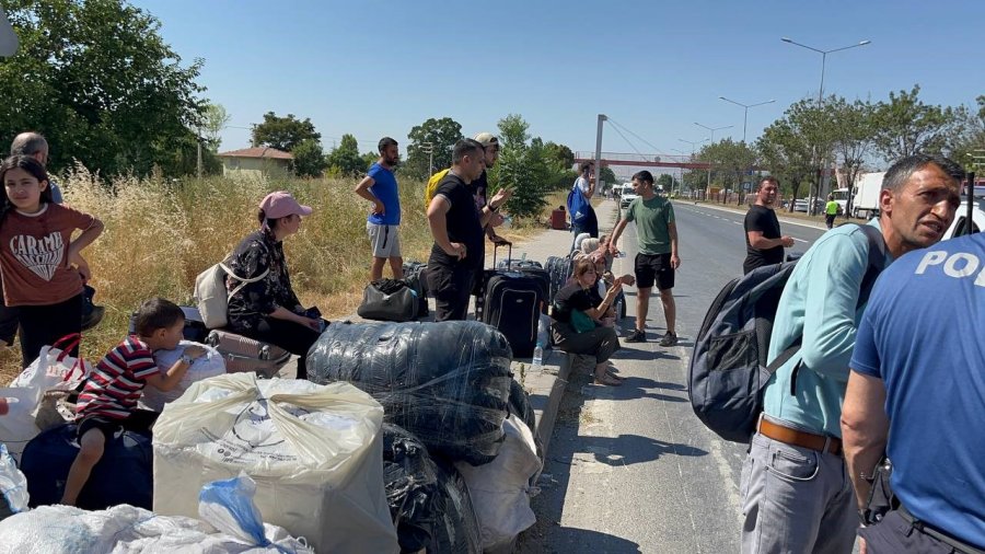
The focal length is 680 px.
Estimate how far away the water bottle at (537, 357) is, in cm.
572.3
